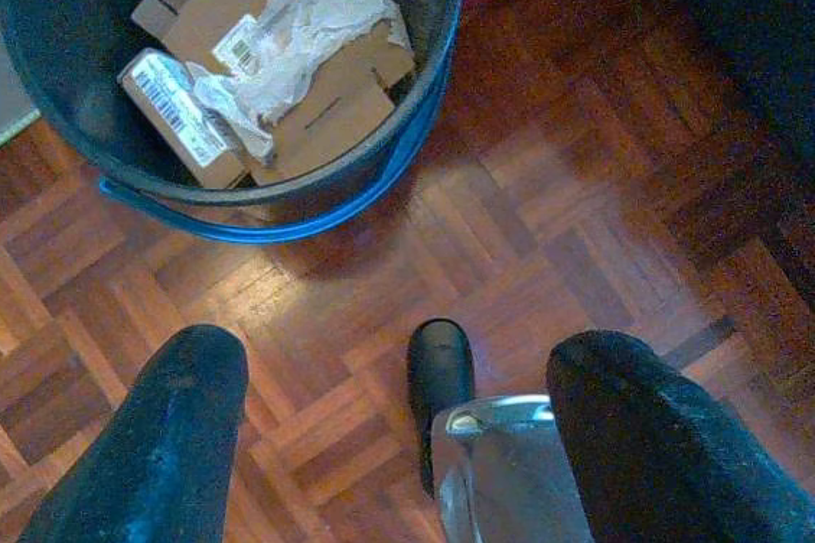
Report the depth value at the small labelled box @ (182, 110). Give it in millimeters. 468 millimeters
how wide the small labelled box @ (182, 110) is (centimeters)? 4.1 centimeters
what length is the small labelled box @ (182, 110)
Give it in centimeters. 12.5 centimeters
